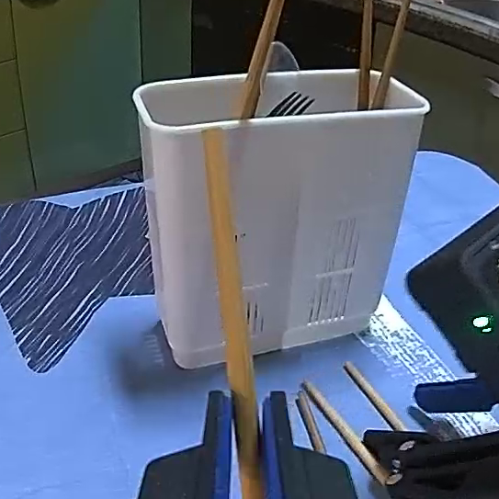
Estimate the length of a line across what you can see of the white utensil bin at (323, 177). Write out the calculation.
Physical size ≈ 16.4 cm
Edges: (278, 72), (307, 344)
Apparent size = √((307 − 278)² + (344 − 72)²) = 274 px
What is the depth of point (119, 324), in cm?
36.7
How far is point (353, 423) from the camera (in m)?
0.310
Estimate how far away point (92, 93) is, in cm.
164.2
